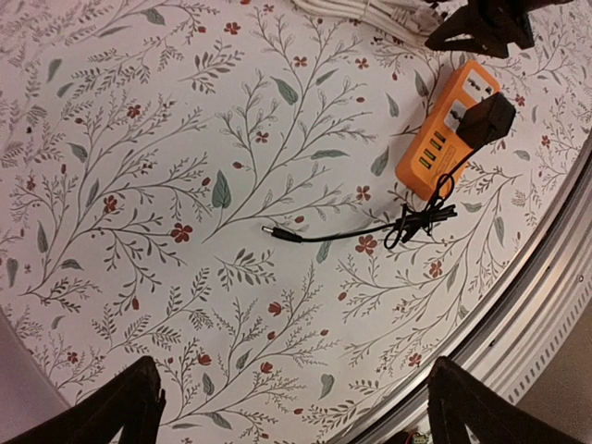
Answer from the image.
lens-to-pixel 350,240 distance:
27.5 centimetres
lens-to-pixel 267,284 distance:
26.7 centimetres
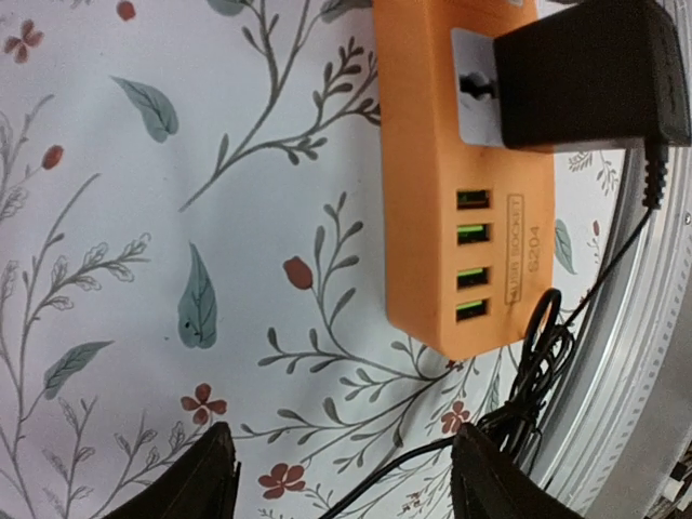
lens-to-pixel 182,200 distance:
9.8 centimetres
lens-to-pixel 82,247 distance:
8.9 centimetres
